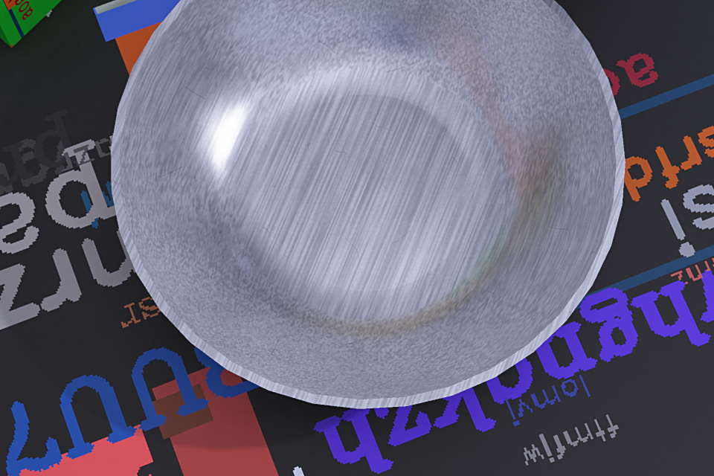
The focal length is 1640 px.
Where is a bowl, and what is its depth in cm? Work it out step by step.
Position in the image: (367, 188)
Edges: (114, 204), (622, 204)
Apparent size = 622 - 114 = 508 px
True size ≈ 16.8 cm
Depth = focal length · true size / apparent size = 1640 · 16.8 / 508 = 54.2 cm
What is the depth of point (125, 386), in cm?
56.5
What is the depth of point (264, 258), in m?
0.574
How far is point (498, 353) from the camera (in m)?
0.532
